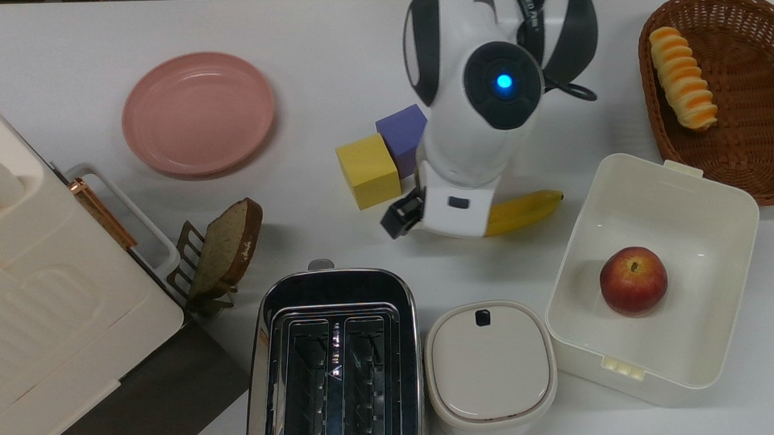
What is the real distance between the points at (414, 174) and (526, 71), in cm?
22.9
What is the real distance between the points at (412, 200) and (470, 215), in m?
0.118
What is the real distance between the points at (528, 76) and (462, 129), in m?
0.070
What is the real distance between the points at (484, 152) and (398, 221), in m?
0.207
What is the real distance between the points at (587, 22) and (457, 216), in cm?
21.8
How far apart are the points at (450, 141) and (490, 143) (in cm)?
4.1
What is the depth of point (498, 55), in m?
0.585
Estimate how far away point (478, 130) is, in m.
0.593
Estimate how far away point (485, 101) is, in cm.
58.0
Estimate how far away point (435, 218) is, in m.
0.702
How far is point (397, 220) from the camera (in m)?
0.801
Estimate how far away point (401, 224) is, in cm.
79.8
